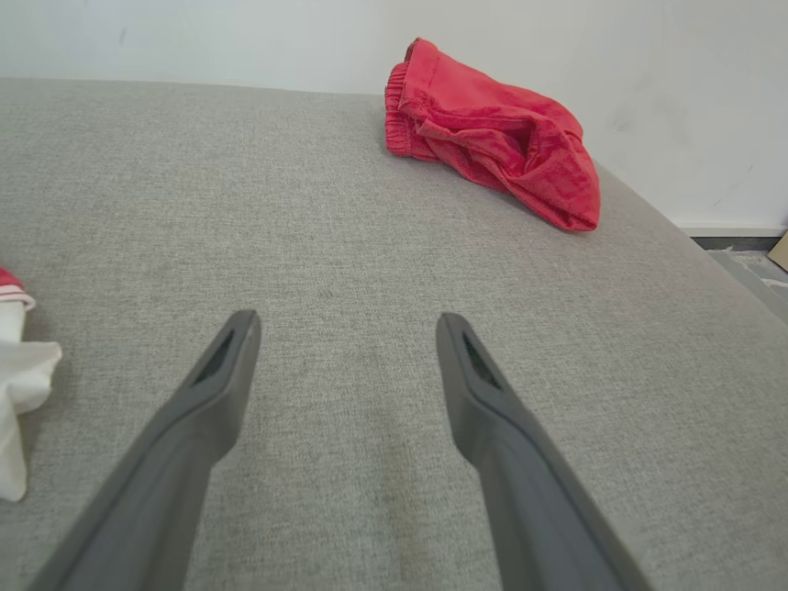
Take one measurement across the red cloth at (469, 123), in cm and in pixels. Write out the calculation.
Actual size: about 14.8 cm
Endpoints: (386, 86), (597, 181)
Size in the image = sqrt((597 - 386)^2 + (181 - 86)^2) = 231 px
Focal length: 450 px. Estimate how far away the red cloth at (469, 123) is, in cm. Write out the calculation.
Distance = focal length * actual size / size in the image = 450 * 14.8 / 231 = 28.8 cm
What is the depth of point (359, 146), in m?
0.313
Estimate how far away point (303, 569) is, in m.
0.128
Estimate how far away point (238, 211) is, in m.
0.233
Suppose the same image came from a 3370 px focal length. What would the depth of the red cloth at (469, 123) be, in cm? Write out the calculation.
Distance = focal length * actual size / size in the image = 3370 * 14.8 / 231 = 215.9 cm
